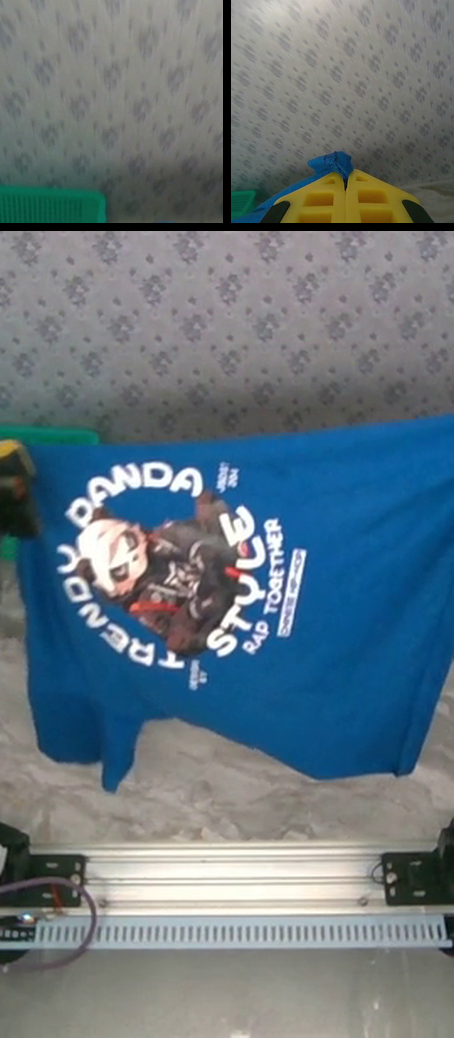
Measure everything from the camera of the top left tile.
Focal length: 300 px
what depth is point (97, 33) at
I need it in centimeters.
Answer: 51.0 centimeters
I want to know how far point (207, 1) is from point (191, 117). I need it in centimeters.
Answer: 21.5 centimeters
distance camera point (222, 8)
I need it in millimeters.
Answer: 487 millimeters
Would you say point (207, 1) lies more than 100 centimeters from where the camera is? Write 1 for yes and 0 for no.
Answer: 0
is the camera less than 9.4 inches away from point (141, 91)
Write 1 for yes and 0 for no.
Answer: 0
